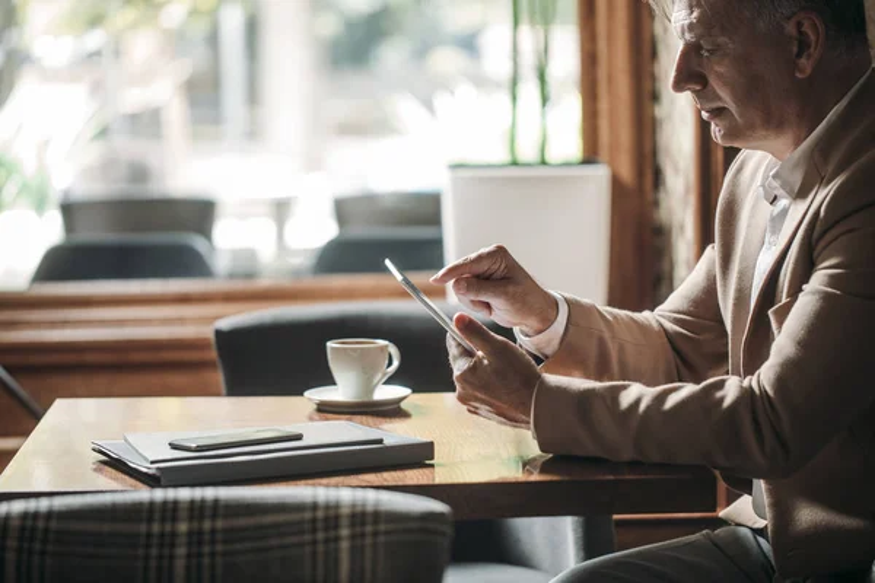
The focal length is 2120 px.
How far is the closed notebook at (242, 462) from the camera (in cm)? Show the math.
Edges: (115, 462), (431, 441)
True size parallel to the image plane: about 36.8 cm
Apparent size = sqrt((431 - 115)^2 + (462 - 441)^2) = 317 px
Distance = focal length * true size / apparent size = 2120 * 36.8 / 317 = 246.1 cm
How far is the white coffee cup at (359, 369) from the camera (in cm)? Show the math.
Edges: (326, 360), (400, 360)
True size parallel to the image plane: about 9.8 cm
Apparent size = 400 - 326 = 74 px
Distance = focal length * true size / apparent size = 2120 * 9.8 / 74 = 280.8 cm
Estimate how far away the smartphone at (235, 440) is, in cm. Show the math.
Edges: (170, 447), (298, 432)
True size parallel to the image plane: about 15.3 cm
Apparent size = sqrt((298 - 170)^2 + (447 - 432)^2) = 129 px
Distance = focal length * true size / apparent size = 2120 * 15.3 / 129 = 251.4 cm
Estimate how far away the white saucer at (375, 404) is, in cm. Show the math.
Edges: (303, 395), (411, 393)
True size parallel to the image plane: about 14.3 cm
Apparent size = sqrt((411 - 303)^2 + (395 - 393)^2) = 108 px
Distance = focal length * true size / apparent size = 2120 * 14.3 / 108 = 280.7 cm
